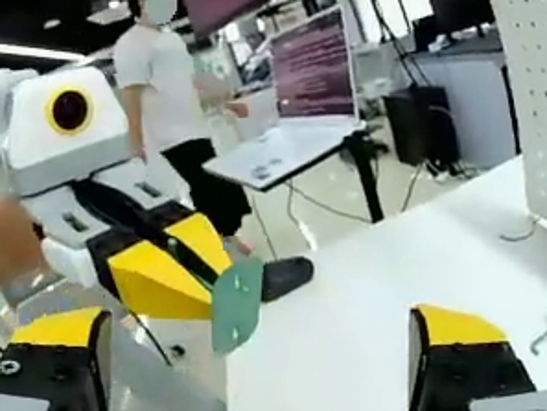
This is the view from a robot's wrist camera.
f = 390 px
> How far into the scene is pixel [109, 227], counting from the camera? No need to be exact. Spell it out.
Seventeen centimetres.
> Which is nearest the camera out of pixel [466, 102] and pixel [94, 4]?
Pixel [466, 102].
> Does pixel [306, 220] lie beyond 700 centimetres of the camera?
Nope.
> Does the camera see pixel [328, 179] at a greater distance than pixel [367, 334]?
Yep.
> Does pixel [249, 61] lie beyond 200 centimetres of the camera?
Yep.
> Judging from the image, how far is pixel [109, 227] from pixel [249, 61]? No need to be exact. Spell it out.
Four hundred ninety-six centimetres.
